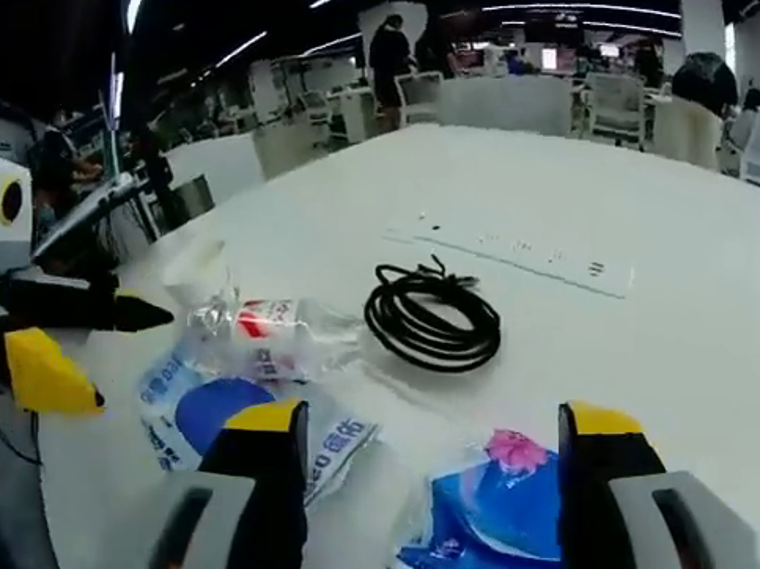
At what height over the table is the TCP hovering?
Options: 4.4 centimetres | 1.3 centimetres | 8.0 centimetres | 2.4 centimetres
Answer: 8.0 centimetres
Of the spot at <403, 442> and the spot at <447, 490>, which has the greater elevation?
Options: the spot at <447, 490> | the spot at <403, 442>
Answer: the spot at <447, 490>
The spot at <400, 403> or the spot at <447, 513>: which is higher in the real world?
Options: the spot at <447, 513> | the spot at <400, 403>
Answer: the spot at <447, 513>
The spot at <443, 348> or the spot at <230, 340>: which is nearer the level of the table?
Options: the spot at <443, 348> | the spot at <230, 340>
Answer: the spot at <443, 348>
